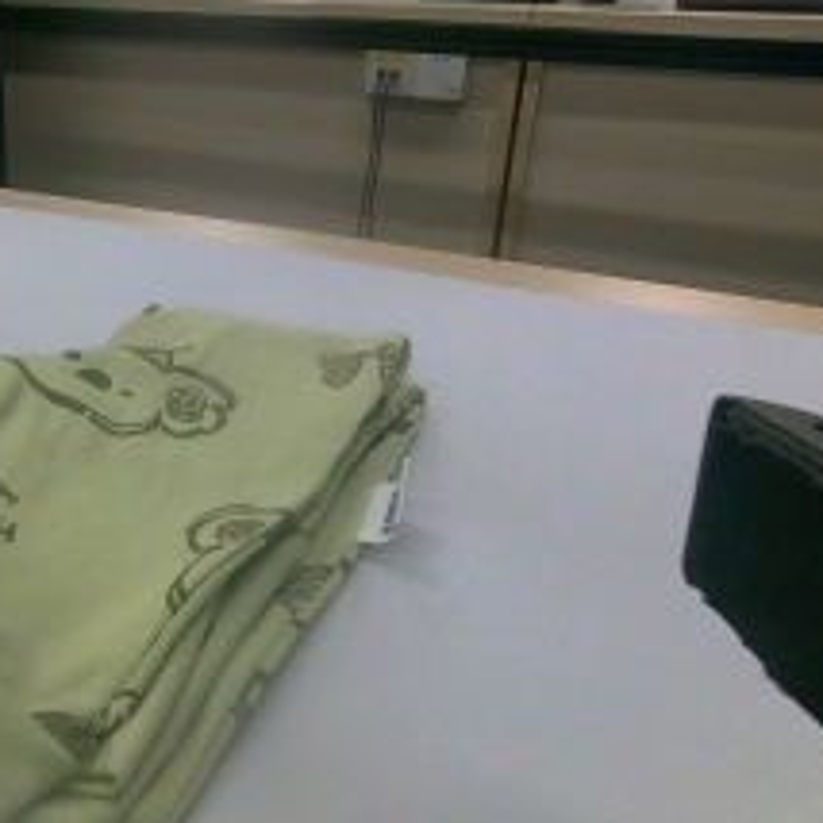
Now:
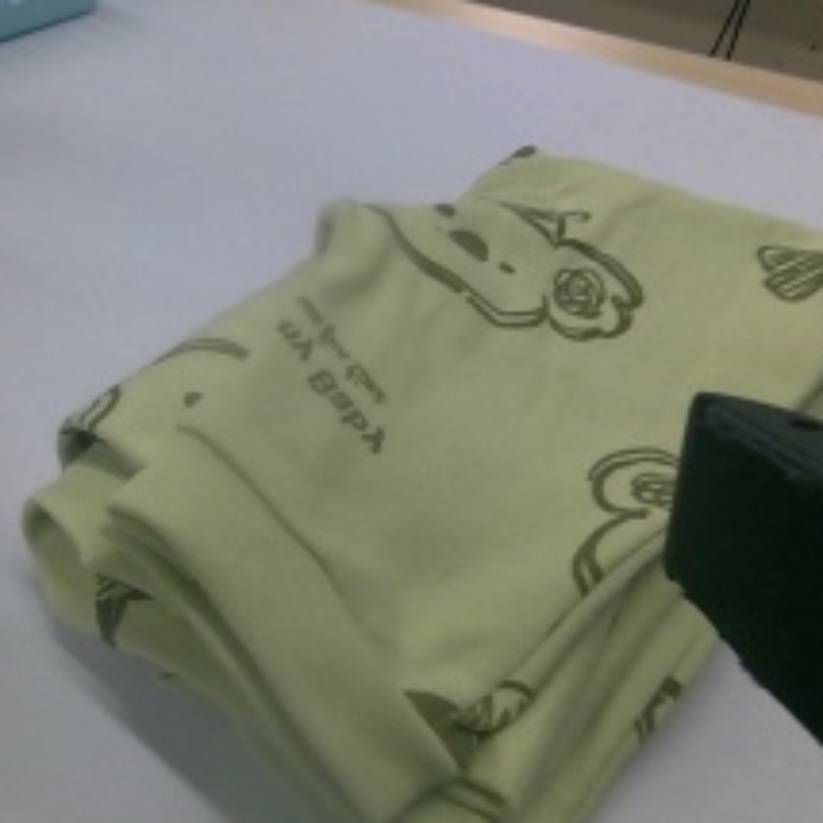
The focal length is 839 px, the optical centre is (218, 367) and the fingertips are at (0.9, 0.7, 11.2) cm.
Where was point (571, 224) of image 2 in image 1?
[177, 355]
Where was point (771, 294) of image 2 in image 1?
[326, 385]
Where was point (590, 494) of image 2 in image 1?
[186, 543]
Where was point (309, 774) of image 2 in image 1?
out of view
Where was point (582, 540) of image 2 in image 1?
[176, 576]
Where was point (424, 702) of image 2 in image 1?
[47, 718]
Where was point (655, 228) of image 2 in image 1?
[244, 351]
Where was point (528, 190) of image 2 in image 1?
[150, 336]
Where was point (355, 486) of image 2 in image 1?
out of view
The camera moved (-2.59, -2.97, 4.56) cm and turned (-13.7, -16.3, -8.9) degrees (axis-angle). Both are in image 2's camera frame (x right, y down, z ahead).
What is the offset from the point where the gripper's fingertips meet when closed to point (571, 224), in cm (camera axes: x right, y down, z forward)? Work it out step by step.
Same point in image 1: (177, 355)
Lens distortion: small
Corrected for the turn = (177, 355) rotated by (13.7, 16.3, 8.9) degrees = (441, 159)
Shift in x = 441 − 571 = -130 px
Pixels from centre = 441 − 218 = 223 px
Depth = (focal length × move right − pixels from centre × move ahead) / shift = (839 × (-2.59) − 223 × 4.56) / (-130) = (-2173.01 − 1016.88) / (-130) = -3189.89 / (-130) = 24.5 cm
Right of the camera = (x − centre x) × depth / focal length = (571 − 218) × 24.5 / 839 = 10.3 cm
Down from the camera = (y − centre y) × depth / focal length = (224 − 367) × 24.5 / 839 = -4.2 cm
From the fingertips = (right, down, depth) − fingertips = (10.3, -4.2, 24.5) − (0.9, 0.7, 11.2) = (9.4, -4.9, 13.3) cm
If I closed now, would that point be between the fingertips? no
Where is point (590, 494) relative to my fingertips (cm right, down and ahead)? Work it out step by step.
Same point in image 1: (186, 543)
Lens distortion: small
Corrected for the turn = (186, 543) rotated by (13.7, 16.3, 8.9) degrees = (416, 353)
Shift in x = 416 − 590 = -174 px
Pixels from centre = 416 − 218 = 198 px
Depth = (focal length × move right − pixels from centre × move ahead) / shift = (839 × (-2.59) − 198 × 4.56) / (-174) = (-2173.01 − 902.88) / (-174) = -3075.89 / (-174) = 17.7 cm
Right of the camera = (x − centre x) × depth / focal length = (590 − 218) × 17.7 / 839 = 7.8 cm
Down from the camera = (y − centre y) × depth / focal length = (494 − 367) × 17.7 / 839 = 2.7 cm
From the fingertips = (right, down, depth) − fingertips = (7.8, 2.7, 17.7) − (0.9, 0.7, 11.2) = (6.9, 2.0, 6.5) cm
If I closed now, would that point be between the fingertips? no
